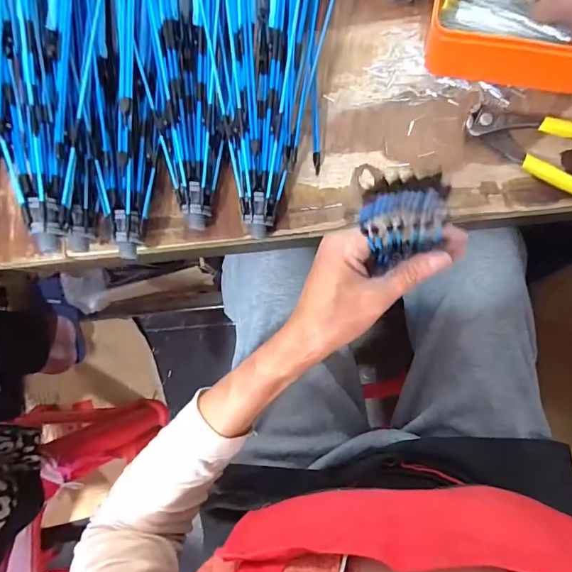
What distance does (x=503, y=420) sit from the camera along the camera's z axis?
398mm

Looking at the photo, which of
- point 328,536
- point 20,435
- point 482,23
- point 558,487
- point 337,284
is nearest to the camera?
point 328,536

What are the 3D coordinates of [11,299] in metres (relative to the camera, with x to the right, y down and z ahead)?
(-0.706, 0.047, 1.217)

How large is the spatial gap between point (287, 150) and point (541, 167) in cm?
21.3

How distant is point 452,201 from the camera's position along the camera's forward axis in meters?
0.346

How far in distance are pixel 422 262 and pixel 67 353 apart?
93.1cm

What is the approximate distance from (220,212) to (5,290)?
106.9cm

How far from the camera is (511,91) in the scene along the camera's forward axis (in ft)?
1.148

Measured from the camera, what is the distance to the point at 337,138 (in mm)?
379

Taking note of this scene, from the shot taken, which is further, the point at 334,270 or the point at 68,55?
the point at 68,55

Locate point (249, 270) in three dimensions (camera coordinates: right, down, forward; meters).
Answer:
(-0.032, -0.013, 0.449)

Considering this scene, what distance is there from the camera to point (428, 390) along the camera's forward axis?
0.450 metres

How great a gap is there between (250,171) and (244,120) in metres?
0.038

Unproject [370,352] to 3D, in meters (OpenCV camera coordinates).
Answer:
(0.223, 0.172, 1.005)

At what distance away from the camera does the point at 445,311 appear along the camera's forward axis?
41.8 cm

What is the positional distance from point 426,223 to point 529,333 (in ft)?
0.778

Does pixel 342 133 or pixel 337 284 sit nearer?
pixel 337 284

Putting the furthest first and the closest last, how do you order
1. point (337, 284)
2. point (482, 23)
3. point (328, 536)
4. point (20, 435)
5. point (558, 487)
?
point (20, 435), point (558, 487), point (482, 23), point (337, 284), point (328, 536)

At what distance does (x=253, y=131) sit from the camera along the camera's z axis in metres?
0.346

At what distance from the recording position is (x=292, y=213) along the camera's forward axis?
1.242 feet

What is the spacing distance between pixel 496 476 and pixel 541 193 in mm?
300

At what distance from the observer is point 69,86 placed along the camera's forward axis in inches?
14.17
